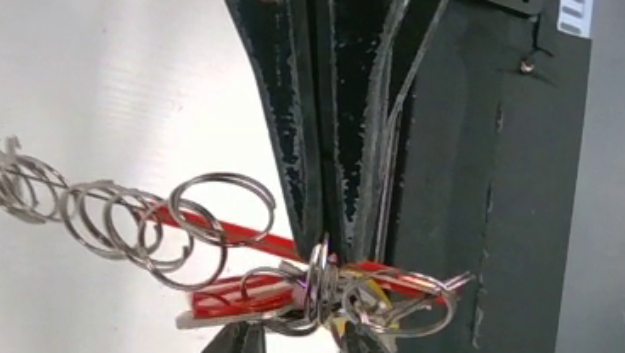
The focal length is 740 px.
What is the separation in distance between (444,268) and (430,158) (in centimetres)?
6.6

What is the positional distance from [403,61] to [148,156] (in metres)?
0.249

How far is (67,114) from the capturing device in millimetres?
358

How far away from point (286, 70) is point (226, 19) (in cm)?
28.8

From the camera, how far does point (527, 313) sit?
462 millimetres

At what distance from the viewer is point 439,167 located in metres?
0.443

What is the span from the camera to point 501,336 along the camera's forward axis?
0.453 m

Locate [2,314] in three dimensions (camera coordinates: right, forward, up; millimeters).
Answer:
(-145, 339, -65)

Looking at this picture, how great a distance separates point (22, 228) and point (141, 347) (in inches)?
3.21

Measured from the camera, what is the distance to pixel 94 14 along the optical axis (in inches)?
14.43

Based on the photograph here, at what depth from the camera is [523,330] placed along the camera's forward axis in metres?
0.461

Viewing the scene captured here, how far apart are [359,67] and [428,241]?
333mm

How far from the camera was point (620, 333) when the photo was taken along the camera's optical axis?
49.6 centimetres

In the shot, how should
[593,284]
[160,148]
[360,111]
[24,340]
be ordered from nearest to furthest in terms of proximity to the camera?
[360,111] → [24,340] → [160,148] → [593,284]

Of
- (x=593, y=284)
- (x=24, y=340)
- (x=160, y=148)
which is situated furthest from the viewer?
(x=593, y=284)

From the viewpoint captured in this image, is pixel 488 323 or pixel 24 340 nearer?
pixel 24 340

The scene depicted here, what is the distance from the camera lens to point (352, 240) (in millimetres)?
133

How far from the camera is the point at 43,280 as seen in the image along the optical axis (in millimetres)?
347

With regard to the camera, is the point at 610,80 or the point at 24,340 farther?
the point at 610,80

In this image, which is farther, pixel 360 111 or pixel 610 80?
pixel 610 80

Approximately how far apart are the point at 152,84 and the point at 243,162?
6.1 cm

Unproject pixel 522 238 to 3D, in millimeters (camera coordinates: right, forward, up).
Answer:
(132, 464, -40)

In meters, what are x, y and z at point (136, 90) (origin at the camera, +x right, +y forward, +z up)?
(-0.087, 0.372, 0.042)
